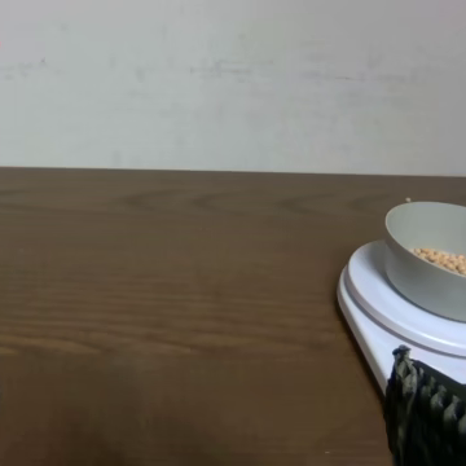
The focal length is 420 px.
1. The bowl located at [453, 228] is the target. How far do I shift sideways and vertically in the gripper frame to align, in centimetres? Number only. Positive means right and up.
(+22.7, -8.4)
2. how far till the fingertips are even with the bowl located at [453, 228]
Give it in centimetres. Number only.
25.9
